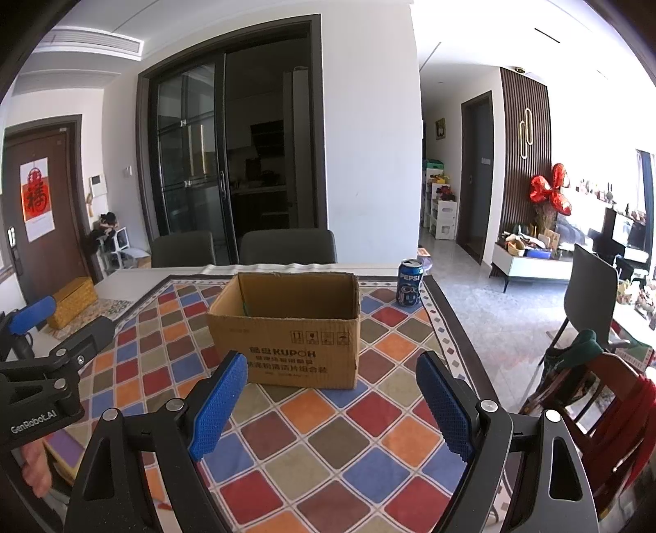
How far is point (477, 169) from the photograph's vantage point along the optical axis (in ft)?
8.963

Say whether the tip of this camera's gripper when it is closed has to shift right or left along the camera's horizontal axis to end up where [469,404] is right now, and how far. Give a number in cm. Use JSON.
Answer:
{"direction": "right", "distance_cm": 4.7}

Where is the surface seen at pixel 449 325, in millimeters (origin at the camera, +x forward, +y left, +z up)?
(543, -277, -101)

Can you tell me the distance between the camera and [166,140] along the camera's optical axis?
4.852 ft

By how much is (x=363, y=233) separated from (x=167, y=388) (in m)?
1.430

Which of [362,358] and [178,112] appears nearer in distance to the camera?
[362,358]

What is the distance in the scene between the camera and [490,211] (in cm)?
232.9

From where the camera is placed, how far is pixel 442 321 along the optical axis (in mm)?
561

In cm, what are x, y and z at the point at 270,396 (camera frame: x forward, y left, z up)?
(39.1, 10.3, -19.3)

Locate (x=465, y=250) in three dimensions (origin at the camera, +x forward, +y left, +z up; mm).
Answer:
(3132, -1852, 447)

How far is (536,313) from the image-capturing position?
172.1 cm

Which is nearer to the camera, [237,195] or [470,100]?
[470,100]

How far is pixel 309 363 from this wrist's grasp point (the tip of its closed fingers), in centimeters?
26.1

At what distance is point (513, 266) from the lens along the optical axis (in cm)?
190.8

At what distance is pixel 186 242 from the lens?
102.4 centimetres

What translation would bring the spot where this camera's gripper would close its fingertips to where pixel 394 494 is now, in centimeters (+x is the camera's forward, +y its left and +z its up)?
(9.7, -7.8, -22.8)

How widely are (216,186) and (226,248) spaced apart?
49.9 centimetres

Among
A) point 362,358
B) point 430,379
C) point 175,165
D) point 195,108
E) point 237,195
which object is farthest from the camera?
point 237,195

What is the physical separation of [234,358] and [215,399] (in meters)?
0.026

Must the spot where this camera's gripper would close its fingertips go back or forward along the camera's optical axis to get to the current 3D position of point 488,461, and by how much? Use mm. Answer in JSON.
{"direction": "back", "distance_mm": 82}

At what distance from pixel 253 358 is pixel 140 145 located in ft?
7.062

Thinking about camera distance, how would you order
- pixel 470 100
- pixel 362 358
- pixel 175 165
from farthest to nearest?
pixel 470 100 > pixel 175 165 > pixel 362 358

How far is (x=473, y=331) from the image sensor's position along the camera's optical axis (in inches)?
64.01

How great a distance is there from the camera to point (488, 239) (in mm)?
2414

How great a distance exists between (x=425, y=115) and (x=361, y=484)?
5443 mm

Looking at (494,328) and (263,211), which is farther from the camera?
(263,211)

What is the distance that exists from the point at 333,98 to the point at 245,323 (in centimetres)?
145.8
